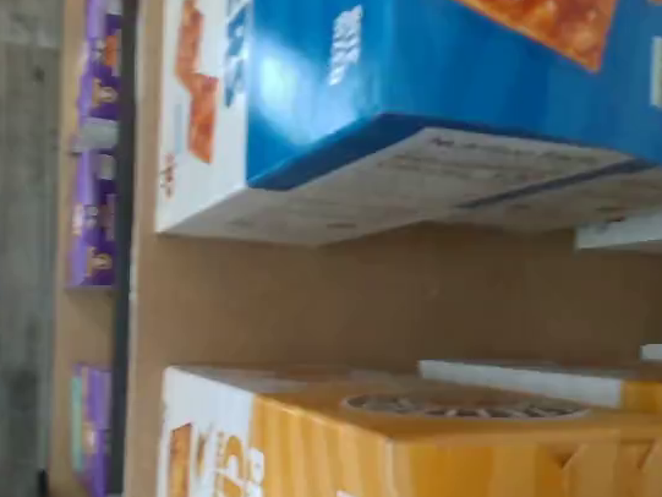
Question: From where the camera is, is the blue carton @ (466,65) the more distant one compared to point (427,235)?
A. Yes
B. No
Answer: B. No

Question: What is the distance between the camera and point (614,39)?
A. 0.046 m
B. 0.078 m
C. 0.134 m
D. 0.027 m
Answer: C. 0.134 m

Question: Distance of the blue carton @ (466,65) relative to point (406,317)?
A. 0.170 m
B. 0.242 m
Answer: B. 0.242 m

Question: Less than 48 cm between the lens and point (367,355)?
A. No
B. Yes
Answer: B. Yes

